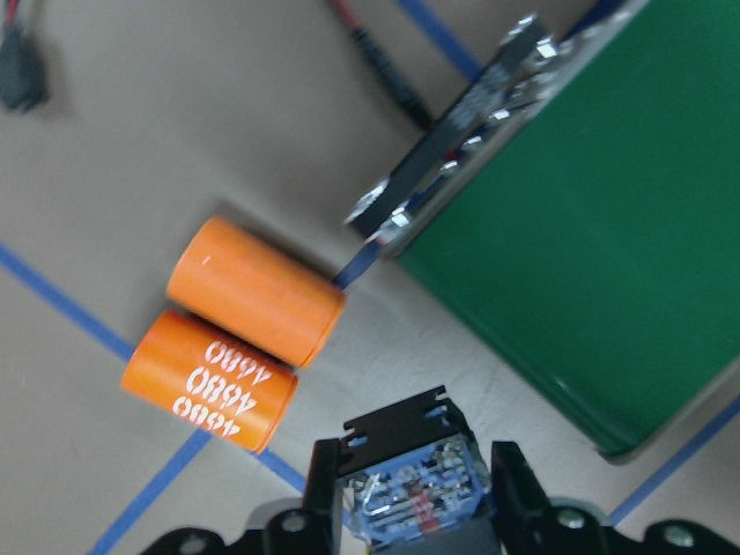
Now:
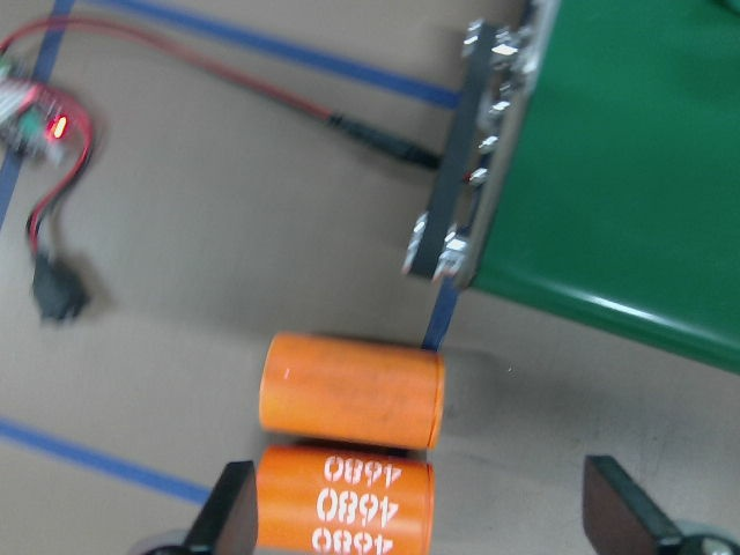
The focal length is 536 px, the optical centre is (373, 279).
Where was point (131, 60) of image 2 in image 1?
out of view
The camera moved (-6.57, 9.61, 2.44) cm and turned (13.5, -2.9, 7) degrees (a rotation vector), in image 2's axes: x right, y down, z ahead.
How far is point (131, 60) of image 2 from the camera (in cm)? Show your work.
Same point in image 1: out of view, so can't triangulate
Estimated depth ≈ 27.8 cm
